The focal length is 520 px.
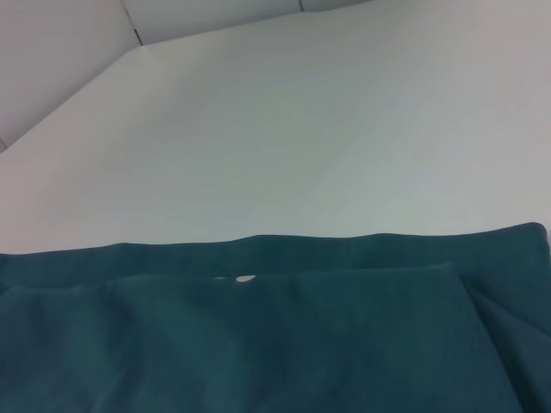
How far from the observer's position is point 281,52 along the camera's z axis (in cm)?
78.1

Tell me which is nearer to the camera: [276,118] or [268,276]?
[268,276]

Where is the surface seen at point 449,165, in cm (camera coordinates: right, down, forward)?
(13.8, -3.5, 42.8)

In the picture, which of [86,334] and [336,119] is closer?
[86,334]

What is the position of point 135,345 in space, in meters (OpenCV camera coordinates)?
(-0.103, 0.098, 0.374)

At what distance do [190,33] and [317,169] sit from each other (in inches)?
25.81

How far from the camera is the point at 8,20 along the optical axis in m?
0.850

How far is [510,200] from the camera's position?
14.68 inches

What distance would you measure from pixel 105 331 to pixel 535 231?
312 millimetres

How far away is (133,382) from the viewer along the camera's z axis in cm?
34.6

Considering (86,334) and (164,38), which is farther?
(164,38)

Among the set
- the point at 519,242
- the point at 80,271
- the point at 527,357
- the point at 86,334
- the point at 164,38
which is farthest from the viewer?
the point at 164,38

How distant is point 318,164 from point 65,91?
0.649 metres

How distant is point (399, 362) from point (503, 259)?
9.9 centimetres

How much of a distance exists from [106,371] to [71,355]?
41mm

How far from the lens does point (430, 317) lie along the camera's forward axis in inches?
12.30

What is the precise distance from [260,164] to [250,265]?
0.153m

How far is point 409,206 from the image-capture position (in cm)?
40.4

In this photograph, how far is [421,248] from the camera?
36.3 centimetres

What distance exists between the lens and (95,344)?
38.8cm

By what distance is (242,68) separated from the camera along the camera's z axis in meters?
0.784

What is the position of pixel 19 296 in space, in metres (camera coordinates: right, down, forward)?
(-0.233, 0.079, 0.470)

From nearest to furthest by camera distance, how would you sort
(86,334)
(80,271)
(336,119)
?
(86,334)
(80,271)
(336,119)
